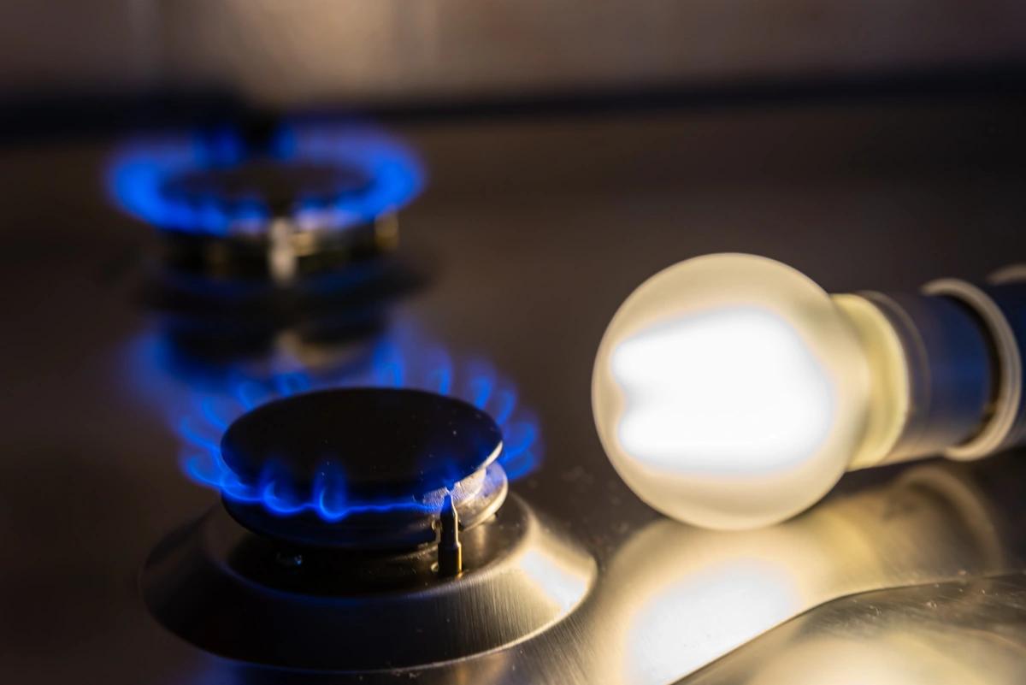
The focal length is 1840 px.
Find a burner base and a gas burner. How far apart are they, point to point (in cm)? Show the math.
Burner base: at (362, 593), depth ~ 39.2 cm
Gas burner: at (363, 541), depth ~ 39.0 cm
Gap across the image ~ 1.1 cm
Depth gap = 39.2 - 39.0 = 0.2 cm
Straight-line distance = sqrt(gap across the image**2 + depth gap**2) = sqrt(1.1**2 + 0.2**2) = 1.1 cm
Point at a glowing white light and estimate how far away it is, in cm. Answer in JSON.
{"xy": [729, 392], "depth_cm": 40.3}
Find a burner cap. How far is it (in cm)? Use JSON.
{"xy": [362, 465], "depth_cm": 39.1}
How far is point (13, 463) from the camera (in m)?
0.470
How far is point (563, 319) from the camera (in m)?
0.577
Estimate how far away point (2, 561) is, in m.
0.422
